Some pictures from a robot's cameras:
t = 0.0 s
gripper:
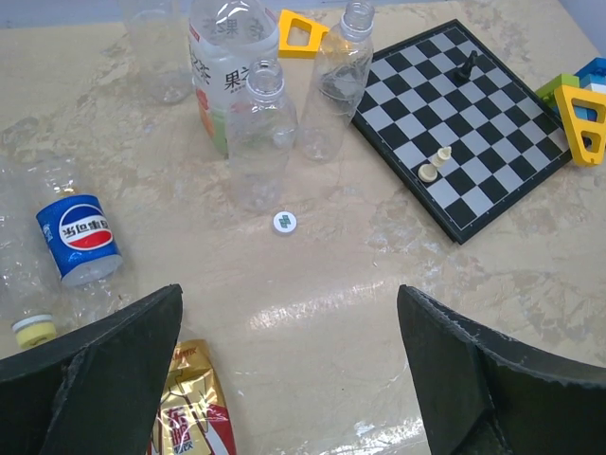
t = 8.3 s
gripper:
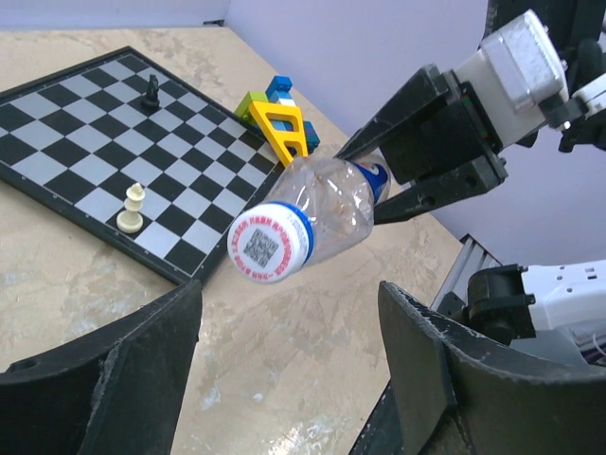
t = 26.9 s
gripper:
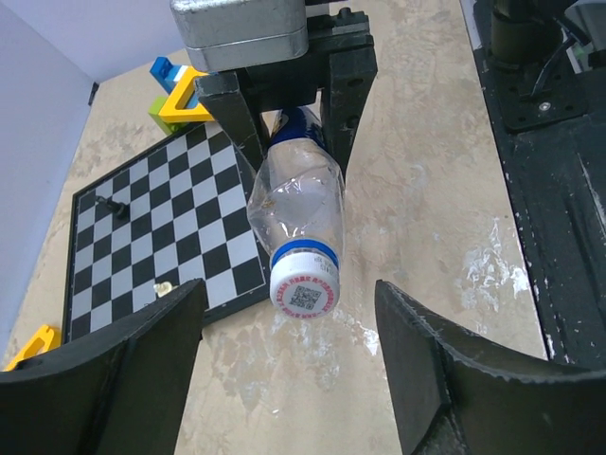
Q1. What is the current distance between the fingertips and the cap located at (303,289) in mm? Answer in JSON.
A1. {"answer_mm": 7}

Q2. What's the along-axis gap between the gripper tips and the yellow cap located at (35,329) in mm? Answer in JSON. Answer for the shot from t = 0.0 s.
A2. {"answer_mm": 77}

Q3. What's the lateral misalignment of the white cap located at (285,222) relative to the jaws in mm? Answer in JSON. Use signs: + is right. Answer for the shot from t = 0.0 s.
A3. {"right_mm": -19}

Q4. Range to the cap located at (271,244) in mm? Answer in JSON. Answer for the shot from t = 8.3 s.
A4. {"answer_mm": 136}

